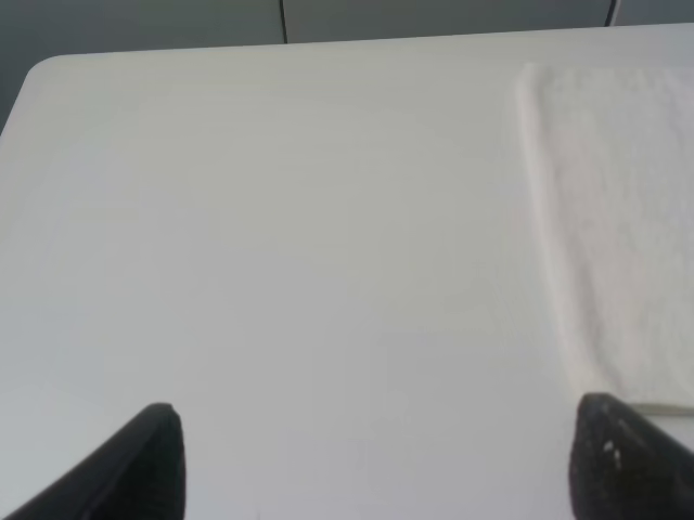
The camera sees the spot at pixel x=151, y=118 at a depth of 57.8cm.
The camera sees the spot at pixel x=62, y=417 at a depth of 39.5cm.
The camera sees the spot at pixel x=18, y=445 at a depth of 38.4cm.
The camera sees the spot at pixel x=328, y=367 at a depth of 41.6cm.
The camera sees the spot at pixel x=112, y=185 at a depth of 52.4cm.
The camera sees the spot at pixel x=36, y=359 at a depth of 42.2cm.
